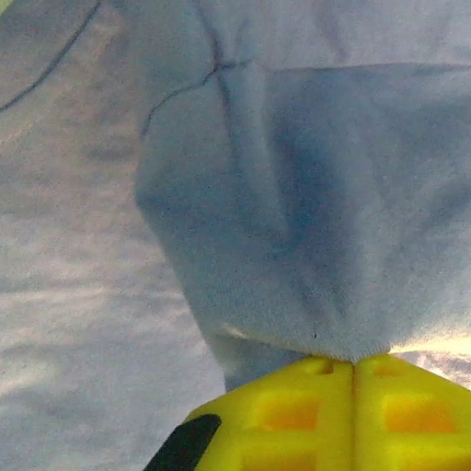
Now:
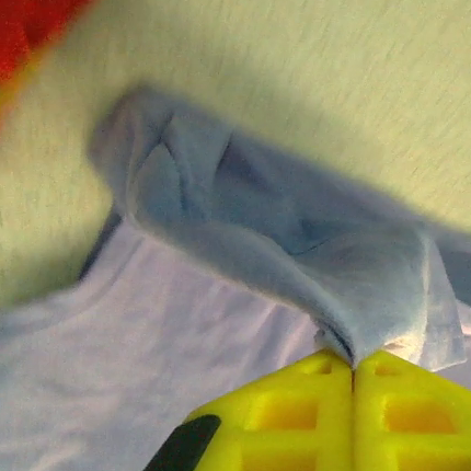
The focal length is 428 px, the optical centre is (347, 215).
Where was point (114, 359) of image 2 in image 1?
[83, 231]
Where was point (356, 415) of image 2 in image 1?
on the gripper
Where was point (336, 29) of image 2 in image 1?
out of view
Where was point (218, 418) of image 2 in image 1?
on the gripper
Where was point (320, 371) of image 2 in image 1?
on the gripper
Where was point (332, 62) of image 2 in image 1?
out of view
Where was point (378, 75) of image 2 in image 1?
out of view
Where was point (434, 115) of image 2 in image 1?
out of view
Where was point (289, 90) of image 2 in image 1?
out of view
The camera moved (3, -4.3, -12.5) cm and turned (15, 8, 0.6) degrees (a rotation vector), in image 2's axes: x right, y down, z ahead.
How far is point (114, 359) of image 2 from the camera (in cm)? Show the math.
Same point in image 1: (83, 231)
Lens distortion: small
With the camera's turn undone = (83, 231) rotated by (-15, -8, -0.6) degrees = (-24, 359)
Parallax in x = -24 - 114 = -138 px
Pixels from centre = -24 - 347 = -371 px
Depth = (focal length * move right - pixels from centre * move ahead) / parallax = (428 * 3 - (-371) * (-12.5)) / (-138) = (1284 - 4637.5) / (-138) = -3353.5 / (-138) = 24.3 cm
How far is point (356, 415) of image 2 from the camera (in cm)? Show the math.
Same point in image 1: it moves with the camera, so can't triangulate
Estimated depth ~ 6.3 cm
